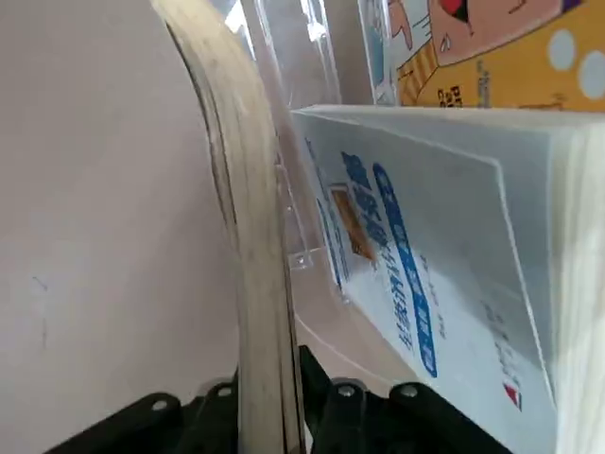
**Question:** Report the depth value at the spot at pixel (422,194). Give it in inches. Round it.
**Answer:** Estimated at 5in.

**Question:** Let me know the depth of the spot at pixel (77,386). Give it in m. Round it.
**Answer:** It's 0.47m away.

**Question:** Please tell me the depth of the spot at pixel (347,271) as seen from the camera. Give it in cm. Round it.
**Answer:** Approximately 31cm.

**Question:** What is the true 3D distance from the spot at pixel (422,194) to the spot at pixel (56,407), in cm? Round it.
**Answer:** It's about 56cm.

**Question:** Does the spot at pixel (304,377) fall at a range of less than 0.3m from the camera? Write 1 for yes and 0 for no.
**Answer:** 1

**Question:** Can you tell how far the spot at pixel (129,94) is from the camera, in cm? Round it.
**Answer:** The camera is 35cm from the spot at pixel (129,94).

